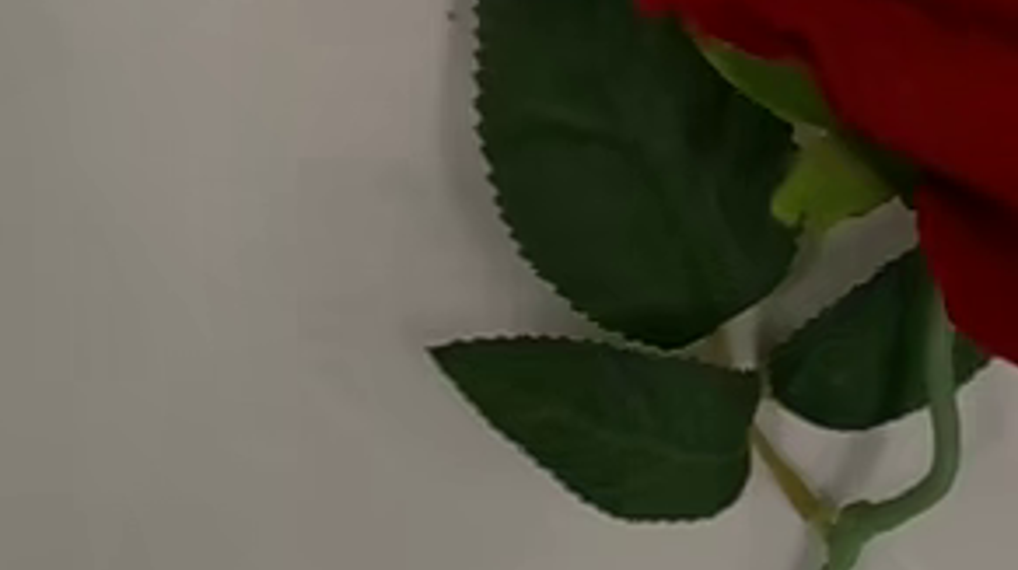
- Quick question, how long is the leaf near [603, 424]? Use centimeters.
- 4.4 centimetres
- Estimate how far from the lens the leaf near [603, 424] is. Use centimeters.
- 21.3 centimetres
